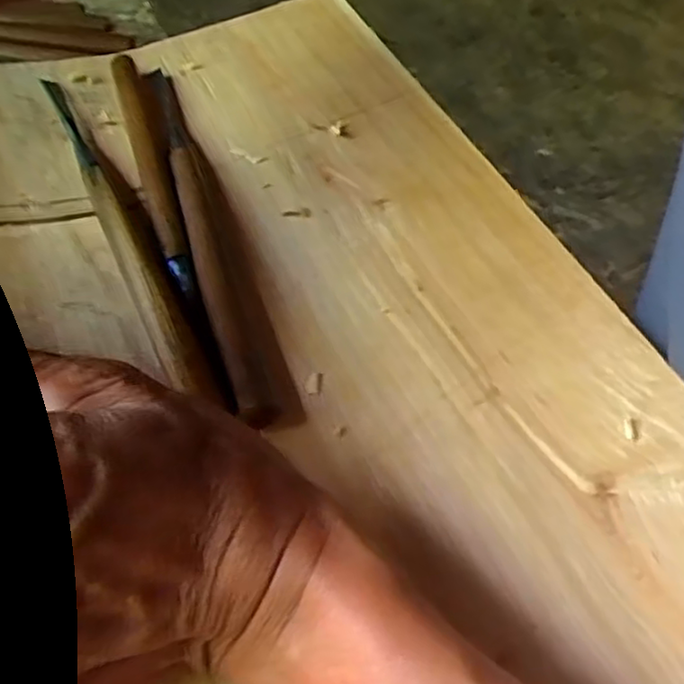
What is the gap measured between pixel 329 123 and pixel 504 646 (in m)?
0.29

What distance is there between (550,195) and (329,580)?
1.23 meters

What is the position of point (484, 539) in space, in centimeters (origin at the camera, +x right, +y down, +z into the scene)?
(5.3, 7.4, 26.3)

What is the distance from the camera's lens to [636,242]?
1229mm

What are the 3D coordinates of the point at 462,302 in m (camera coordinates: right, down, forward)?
(0.055, -0.018, 0.324)

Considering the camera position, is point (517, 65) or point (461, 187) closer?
point (461, 187)

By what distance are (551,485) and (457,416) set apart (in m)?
0.05

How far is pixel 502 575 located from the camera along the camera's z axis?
0.841 feet

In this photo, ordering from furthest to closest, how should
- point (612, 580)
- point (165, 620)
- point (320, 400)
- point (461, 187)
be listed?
point (461, 187) → point (320, 400) → point (612, 580) → point (165, 620)

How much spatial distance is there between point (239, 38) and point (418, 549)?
1.121 feet

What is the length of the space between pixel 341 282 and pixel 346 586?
0.17 m

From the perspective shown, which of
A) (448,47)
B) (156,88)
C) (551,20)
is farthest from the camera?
(551,20)

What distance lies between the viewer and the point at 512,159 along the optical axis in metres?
1.37

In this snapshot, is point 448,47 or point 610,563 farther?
point 448,47

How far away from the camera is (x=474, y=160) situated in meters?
0.38

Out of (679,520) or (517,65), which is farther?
(517,65)

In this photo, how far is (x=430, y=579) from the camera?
0.26 metres

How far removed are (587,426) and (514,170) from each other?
3.763ft

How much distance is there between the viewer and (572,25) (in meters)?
1.81

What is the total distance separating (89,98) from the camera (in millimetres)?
405

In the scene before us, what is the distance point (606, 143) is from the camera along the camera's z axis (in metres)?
1.47

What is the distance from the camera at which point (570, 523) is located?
265 mm

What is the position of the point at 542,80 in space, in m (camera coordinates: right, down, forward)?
(0.456, -0.596, 1.603)
